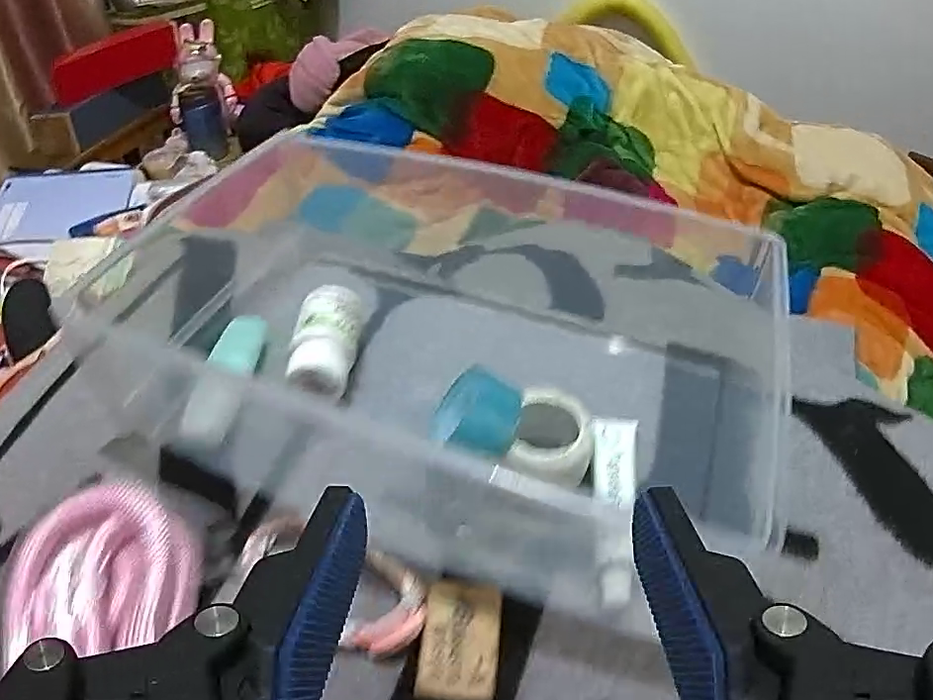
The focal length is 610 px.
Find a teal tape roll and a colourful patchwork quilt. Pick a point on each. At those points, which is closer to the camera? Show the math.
Teal tape roll: at (475, 411), depth ≈ 21.1 cm
Colourful patchwork quilt: at (705, 142), depth ≈ 74.4 cm
Depths: 21.1 < 74.4
Closer: teal tape roll
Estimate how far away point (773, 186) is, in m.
0.695
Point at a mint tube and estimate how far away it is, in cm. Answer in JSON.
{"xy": [237, 345], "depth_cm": 26.4}
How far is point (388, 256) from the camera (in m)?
0.322
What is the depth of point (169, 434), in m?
0.224
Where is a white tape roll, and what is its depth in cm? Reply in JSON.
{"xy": [554, 439], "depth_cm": 22.7}
